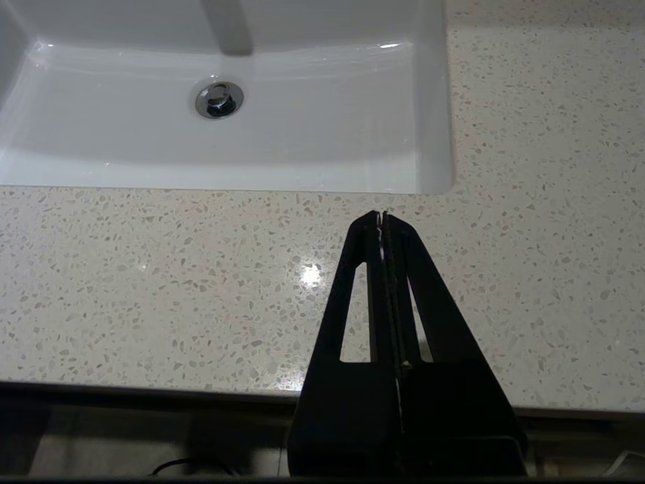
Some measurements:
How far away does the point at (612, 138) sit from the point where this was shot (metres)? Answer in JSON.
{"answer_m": 0.230}
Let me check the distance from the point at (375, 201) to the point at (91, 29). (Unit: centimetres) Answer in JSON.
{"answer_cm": 45.0}
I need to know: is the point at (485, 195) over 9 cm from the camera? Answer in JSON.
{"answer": true}
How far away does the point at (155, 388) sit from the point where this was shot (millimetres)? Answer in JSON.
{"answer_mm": 187}
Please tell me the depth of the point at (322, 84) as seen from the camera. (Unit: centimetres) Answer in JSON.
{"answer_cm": 45.9}
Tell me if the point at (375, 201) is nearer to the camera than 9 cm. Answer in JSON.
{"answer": false}
